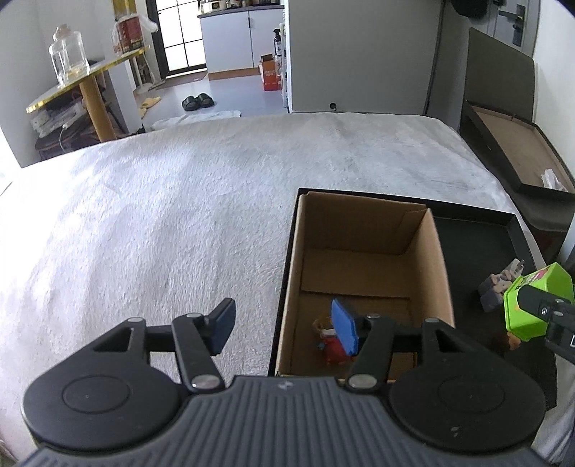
how far is the surface at <137, 165> from the surface at <313, 324> in real life
In mm, please. Around 536 mm.
how far is the surface at <197, 300> from the surface at <193, 200> in real life
In mm, please. Around 199 mm.
how far is the surface at <266, 243> from the surface at <342, 57> in real life
In mm, please. Around 1389 mm.
